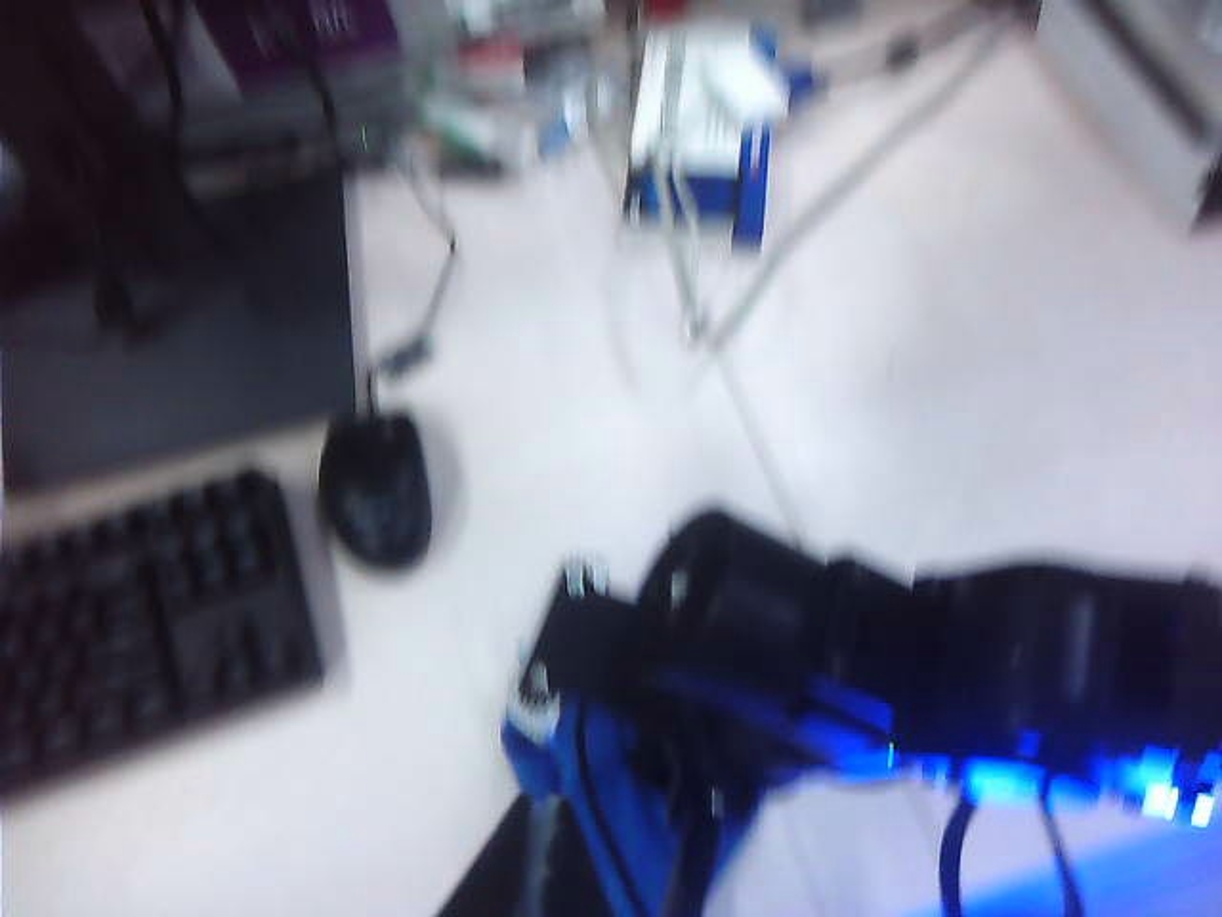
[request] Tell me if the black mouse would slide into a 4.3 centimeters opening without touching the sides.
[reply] no
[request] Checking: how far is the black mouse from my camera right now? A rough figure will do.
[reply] approximately 50 centimeters
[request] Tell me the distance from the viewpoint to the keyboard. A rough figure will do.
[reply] approximately 47 centimeters
